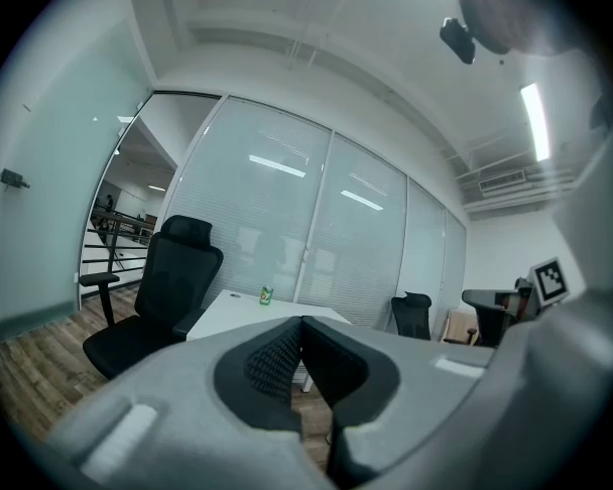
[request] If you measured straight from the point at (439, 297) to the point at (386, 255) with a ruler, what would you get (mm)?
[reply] Roughly 1448 mm.
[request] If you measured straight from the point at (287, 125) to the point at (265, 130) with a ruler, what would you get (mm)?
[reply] Roughly 219 mm.
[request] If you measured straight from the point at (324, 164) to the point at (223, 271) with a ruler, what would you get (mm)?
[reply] Roughly 1198 mm.
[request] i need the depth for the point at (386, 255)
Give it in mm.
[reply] Roughly 1444 mm.
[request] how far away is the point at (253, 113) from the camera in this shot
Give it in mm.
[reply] Roughly 1063 mm.
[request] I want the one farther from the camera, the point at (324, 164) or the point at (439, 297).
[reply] The point at (439, 297).
